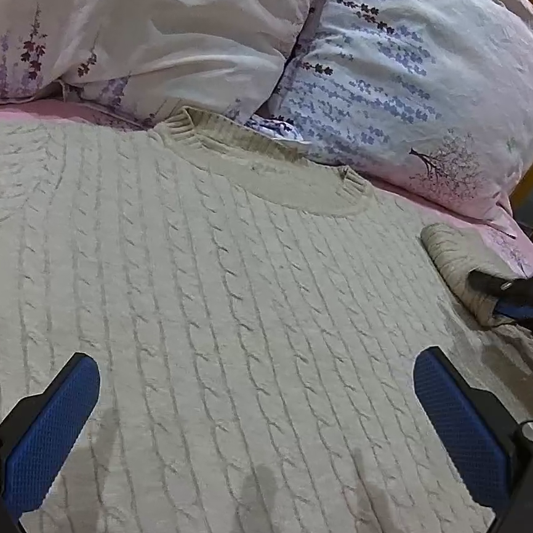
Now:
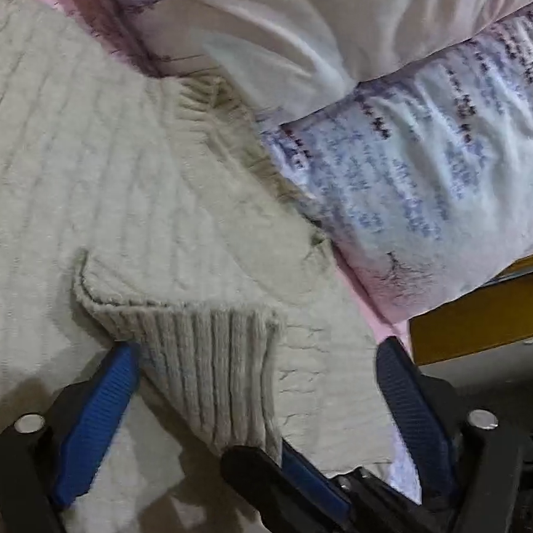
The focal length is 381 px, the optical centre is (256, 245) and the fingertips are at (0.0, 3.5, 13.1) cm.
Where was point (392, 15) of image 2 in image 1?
[248, 0]
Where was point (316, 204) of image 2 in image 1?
[320, 148]
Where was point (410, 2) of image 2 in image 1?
out of view
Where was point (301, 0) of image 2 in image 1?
[191, 34]
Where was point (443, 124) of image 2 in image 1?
[363, 35]
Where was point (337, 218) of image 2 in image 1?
[345, 149]
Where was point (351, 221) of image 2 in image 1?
[357, 145]
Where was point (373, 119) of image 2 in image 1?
[314, 68]
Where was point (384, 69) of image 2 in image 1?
[288, 32]
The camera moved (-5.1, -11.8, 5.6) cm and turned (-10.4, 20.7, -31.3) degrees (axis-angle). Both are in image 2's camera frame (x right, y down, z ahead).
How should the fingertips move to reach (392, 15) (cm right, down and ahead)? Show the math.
In image 1: (248, 0)
Lens distortion: too large to triangulate
Estimated depth ≈ 18.0 cm
Right of the camera ≈ 7.8 cm
Down from the camera ≈ -13.3 cm
From the fingertips = (right, down, depth) - fingertips = (7.8, -13.3, 18.0) - (0.0, 3.5, 13.1) = (7.8, -16.8, 4.9) cm
Is that point where the fingertips would close? no
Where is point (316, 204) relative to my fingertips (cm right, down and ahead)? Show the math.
In image 1: (320, 148)
Lens distortion: small
Corrected for the turn = (320, 148) rotated by (10.4, -20.7, 31.3) degrees = (250, 88)
Disparity in y = 88 - 204 = -116 px
Pixels from centre = 88 - 245 = -157 px
Depth = (focal length × move down - pixels from centre × move ahead) / disparity = (381 × (-11.8) - (-157) × 5.6) / (-116) = (-4495.8 - (-879.2)) / (-116) = -3616.6 / (-116) = 31.2 cm
Right of the camera = (x - centre x) × depth / focal length = (316 - 256) × 31.2 / 381 = 4.9 cm
Down from the camera = (y - centre y) × depth / focal length = (204 - 245) × 31.2 / 381 = -3.4 cm
From the fingertips = (right, down, depth) - fingertips = (4.9, -3.4, 31.2) - (0.0, 3.5, 13.1) = (4.9, -6.9, 18.1) cm
Is that point where the fingertips would close? no
